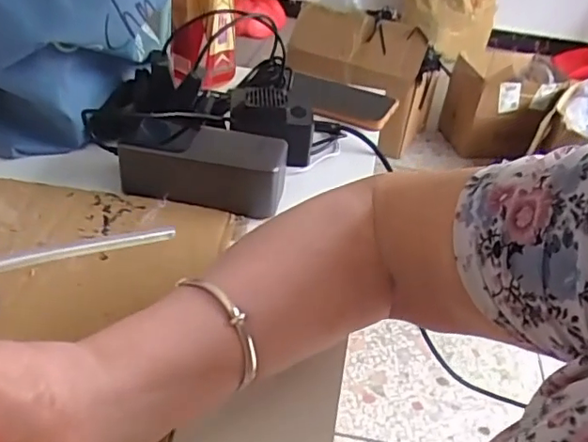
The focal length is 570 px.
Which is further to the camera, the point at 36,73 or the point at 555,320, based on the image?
the point at 36,73

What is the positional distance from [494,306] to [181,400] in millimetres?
154

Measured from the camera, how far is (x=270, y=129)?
1.661ft

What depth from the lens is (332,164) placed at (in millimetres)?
552

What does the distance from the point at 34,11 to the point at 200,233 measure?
0.208 metres

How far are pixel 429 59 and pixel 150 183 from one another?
5.994 ft

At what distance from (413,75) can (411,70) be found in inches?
0.83

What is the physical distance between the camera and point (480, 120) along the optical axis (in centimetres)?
219.6

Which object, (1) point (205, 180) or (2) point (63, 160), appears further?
(2) point (63, 160)

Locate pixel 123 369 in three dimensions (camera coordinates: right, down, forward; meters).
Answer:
(-0.072, 0.062, 0.241)

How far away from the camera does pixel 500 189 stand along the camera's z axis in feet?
0.902

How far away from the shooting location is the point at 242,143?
464mm

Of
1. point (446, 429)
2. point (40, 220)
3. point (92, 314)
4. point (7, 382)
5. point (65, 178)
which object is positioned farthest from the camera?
point (446, 429)

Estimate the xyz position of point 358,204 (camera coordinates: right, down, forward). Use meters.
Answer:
(0.036, -0.009, 0.323)

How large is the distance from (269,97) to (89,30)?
163mm

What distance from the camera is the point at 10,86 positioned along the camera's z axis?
1.543 ft

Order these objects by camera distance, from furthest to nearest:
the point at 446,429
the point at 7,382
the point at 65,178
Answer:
the point at 446,429, the point at 65,178, the point at 7,382

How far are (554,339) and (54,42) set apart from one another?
1.356 feet

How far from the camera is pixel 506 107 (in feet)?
6.971

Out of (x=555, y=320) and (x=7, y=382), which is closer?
(x=7, y=382)

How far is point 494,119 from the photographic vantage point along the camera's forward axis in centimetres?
214.9

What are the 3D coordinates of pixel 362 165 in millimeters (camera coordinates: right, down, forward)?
(67, -55, 566)

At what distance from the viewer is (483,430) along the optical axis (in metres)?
1.254
